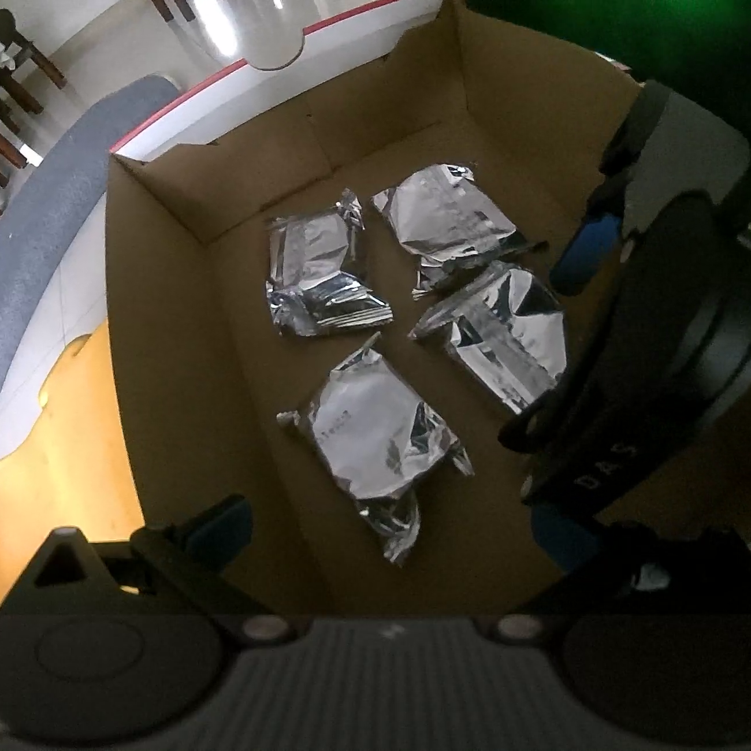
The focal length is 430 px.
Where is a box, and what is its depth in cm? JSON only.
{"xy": [524, 105], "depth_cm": 19.9}
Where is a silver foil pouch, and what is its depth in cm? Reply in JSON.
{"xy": [505, 322], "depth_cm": 19.6}
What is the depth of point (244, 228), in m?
0.281
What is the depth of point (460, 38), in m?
0.203
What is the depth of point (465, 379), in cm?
21.3
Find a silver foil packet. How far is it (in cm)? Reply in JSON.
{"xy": [316, 290], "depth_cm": 22.3}
